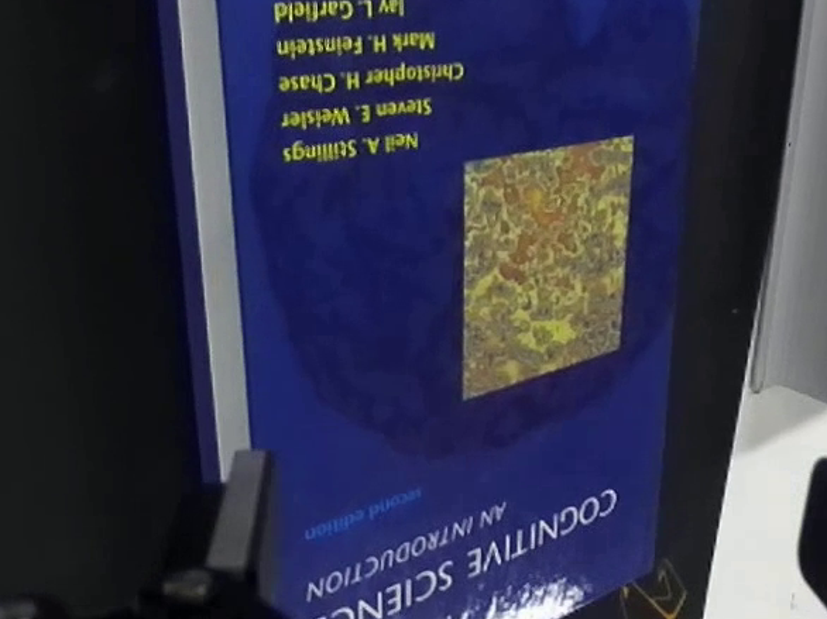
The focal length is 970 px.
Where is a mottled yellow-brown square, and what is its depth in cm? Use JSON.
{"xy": [546, 198], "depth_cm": 29.9}
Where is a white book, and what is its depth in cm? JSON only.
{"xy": [809, 216], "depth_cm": 44.1}
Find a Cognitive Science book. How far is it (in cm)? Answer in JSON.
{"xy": [433, 14], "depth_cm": 25.6}
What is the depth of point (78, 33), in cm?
24.3
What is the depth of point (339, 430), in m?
0.276
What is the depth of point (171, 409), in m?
0.288
